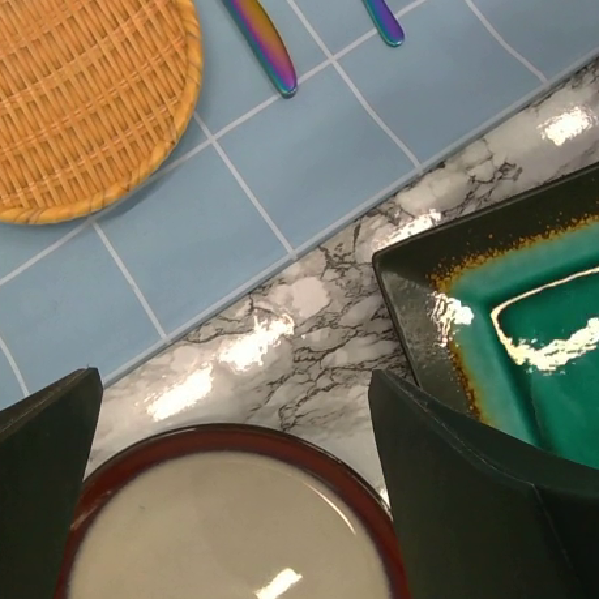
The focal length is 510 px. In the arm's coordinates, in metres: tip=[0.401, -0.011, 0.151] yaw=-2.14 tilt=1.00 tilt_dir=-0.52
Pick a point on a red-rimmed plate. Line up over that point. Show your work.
Red-rimmed plate: at (209, 525)
Going straight down, the gripper lands at: (264, 383)
Gap right in the picture ≈ -0.029 m
Gap up in the picture ≈ -0.074 m
Picture right, in the arm's axes = (cos(yaw), sin(yaw)) = (cos(-2.14), sin(-2.14)) = (-0.539, -0.842)
Picture up, in the arm's axes = (-sin(yaw), cos(yaw)) = (0.842, -0.539)
Move = gap right × picture right + gap up × picture up = -0.029 × (-0.539, -0.842) + (-0.074) × (0.842, -0.539) = (-0.047, 0.064) m
New position = tip + move = (0.401, -0.011) + (-0.047, 0.064) = (0.354, 0.053) m
Distance to move = √((-0.047)² + 0.064²) = 0.079 m
Lined up before moving (within 0.02 m)? 0.079 ≥ 0.02, so no
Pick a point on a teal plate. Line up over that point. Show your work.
Teal plate: at (529, 306)
Going straight down, the gripper lands at: (264, 383)
Gap right in the picture ≈ 0.132 m
Gap up in the picture ≈ 0.037 m
Picture right, in the arm's axes = (cos(yaw), sin(yaw)) = (cos(-2.14), sin(-2.14)) = (-0.539, -0.842)
Picture up, in the arm's axes = (-sin(yaw), cos(yaw)) = (0.842, -0.539)
Move = gap right × picture right + gap up × picture up = 0.132 × (-0.539, -0.842) + 0.037 × (0.842, -0.539) = (-0.040, -0.131) m
New position = tip + move = (0.401, -0.011) + (-0.040, -0.131) = (0.361, -0.142) m
Distance to move = √((-0.040)² + (-0.131)²) = 0.137 m
Lined up before moving (within 0.02 m)? 0.137 ≥ 0.02, so no
